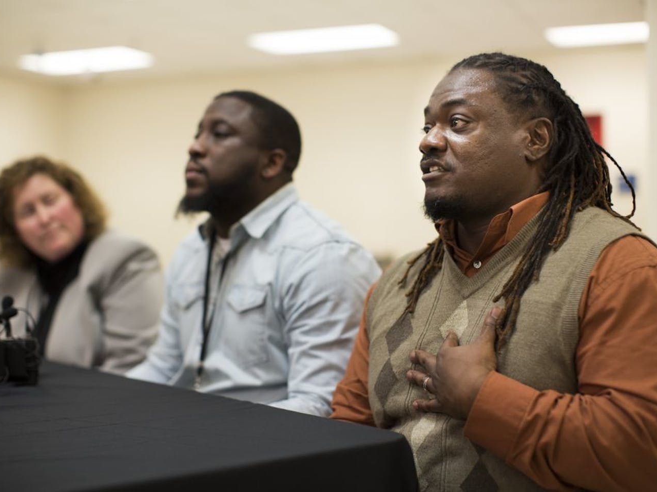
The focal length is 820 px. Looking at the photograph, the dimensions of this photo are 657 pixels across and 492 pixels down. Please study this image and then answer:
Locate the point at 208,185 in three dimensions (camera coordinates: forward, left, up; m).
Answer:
(2.35, 0.35, 0.17)

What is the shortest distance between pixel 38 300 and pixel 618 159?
16.5 feet

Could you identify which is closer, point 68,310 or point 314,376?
point 314,376

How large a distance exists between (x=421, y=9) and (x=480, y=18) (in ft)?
1.69

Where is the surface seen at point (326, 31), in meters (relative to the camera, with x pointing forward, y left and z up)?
(6.34, 0.01, 1.67)

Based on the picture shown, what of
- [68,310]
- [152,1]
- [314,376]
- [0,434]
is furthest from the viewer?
[152,1]

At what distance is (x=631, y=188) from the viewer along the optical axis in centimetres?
152

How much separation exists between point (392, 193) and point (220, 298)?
17.5 feet

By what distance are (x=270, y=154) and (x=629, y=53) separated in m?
5.14

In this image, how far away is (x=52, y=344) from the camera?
2879 mm

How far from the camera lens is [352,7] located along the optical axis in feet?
18.3

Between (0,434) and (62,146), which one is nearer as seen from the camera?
(0,434)

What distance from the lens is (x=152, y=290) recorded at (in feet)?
9.96

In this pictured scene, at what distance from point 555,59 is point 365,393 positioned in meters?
5.83

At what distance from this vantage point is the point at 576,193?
152 cm

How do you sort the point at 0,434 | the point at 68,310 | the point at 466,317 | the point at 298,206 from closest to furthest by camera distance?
the point at 0,434
the point at 466,317
the point at 298,206
the point at 68,310

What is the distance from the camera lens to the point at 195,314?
2354mm

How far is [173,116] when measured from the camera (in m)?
8.50

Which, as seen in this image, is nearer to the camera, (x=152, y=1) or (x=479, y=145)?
(x=479, y=145)

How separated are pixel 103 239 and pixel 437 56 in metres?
4.86

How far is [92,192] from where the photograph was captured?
3.21 meters

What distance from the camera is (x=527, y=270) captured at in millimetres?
1418

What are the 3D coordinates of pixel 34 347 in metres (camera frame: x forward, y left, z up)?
(1.76, 0.63, -0.22)
